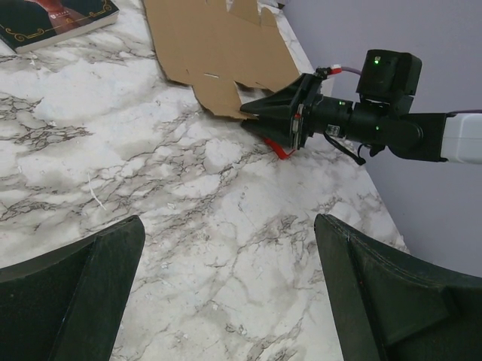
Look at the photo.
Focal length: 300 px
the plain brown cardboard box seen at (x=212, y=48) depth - 50.7 cm
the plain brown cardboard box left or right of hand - Left
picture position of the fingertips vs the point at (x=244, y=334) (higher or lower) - Higher
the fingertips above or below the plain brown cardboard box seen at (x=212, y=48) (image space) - Below
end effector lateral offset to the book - 22.0 cm to the left
